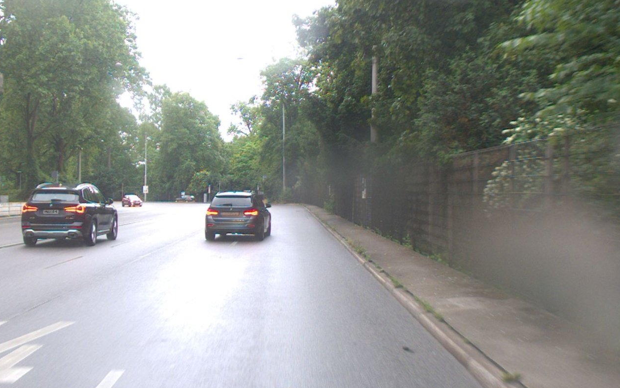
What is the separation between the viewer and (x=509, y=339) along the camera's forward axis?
7510 mm

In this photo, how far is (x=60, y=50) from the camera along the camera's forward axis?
63.5 m

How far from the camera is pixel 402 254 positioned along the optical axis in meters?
17.0

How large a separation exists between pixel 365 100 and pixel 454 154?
626 inches

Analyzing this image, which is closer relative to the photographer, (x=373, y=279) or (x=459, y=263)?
(x=373, y=279)

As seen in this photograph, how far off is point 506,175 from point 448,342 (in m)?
5.45

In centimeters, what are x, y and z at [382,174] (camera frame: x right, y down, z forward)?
(226, -59, 2502)

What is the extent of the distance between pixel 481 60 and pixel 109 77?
5828cm

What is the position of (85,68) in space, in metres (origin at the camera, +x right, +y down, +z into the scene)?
(-20.02, -10.63, 70.44)

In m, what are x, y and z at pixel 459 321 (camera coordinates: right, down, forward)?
(1.61, 1.31, 8.60)

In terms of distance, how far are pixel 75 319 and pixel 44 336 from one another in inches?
44.0

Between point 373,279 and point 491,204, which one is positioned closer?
point 491,204

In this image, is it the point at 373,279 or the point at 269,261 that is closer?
the point at 373,279

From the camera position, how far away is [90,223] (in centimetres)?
2104

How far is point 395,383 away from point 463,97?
907 centimetres

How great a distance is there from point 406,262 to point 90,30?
5448 cm

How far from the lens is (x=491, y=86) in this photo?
14.8 meters

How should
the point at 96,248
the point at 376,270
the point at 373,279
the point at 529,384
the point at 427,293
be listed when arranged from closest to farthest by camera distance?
the point at 529,384
the point at 427,293
the point at 373,279
the point at 376,270
the point at 96,248

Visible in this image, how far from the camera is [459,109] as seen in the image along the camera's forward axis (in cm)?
1516

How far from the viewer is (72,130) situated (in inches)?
3018

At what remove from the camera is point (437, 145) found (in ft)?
48.1

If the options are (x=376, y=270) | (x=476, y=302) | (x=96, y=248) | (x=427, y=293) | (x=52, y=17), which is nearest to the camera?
(x=476, y=302)

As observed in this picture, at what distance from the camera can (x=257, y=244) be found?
22.2m
